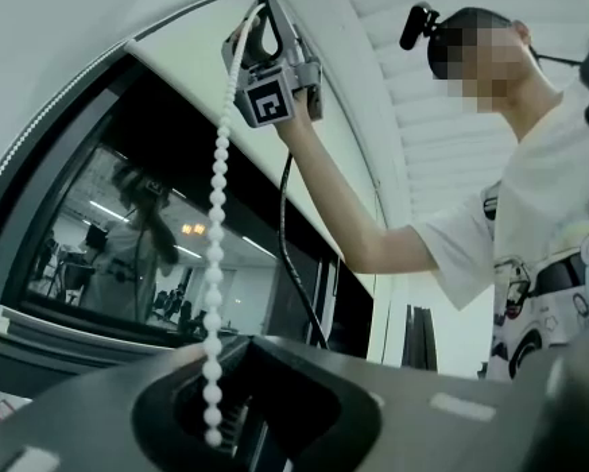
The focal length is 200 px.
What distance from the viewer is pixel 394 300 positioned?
103.84 inches

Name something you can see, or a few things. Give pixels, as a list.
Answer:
- bead chain (216, 208)
- pale roller blind (175, 47)
- dark window pane (90, 259)

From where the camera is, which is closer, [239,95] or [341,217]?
[239,95]

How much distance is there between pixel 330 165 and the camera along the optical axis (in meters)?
0.307

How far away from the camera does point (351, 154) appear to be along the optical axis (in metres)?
1.167

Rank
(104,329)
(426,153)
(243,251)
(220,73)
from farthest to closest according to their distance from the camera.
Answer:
(426,153), (243,251), (220,73), (104,329)

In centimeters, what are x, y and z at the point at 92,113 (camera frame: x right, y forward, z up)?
(-28.3, 17.9, 18.6)

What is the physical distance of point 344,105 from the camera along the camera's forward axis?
1.114 meters

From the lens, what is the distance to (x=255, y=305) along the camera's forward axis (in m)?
0.513

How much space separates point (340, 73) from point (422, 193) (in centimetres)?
168.6

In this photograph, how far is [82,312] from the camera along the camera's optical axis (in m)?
0.183

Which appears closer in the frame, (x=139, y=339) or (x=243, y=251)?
(x=139, y=339)

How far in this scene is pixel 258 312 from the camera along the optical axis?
1.701ft

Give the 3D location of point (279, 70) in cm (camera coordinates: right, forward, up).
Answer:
(-0.9, 19.9, 19.0)

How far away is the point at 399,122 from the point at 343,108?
66.3cm

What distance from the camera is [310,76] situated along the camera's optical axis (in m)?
0.226

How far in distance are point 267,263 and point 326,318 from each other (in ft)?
1.027

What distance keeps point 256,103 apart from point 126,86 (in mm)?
245
